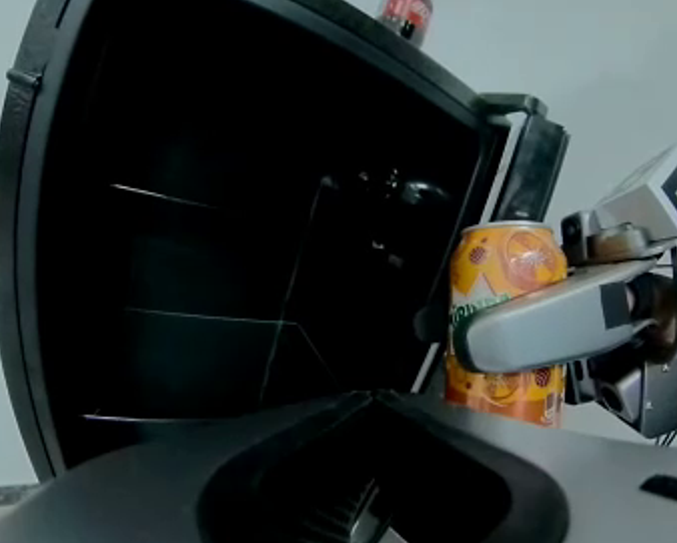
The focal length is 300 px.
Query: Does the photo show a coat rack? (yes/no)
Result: no
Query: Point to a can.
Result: (507, 259)
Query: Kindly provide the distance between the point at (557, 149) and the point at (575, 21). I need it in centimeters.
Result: 51.9 cm
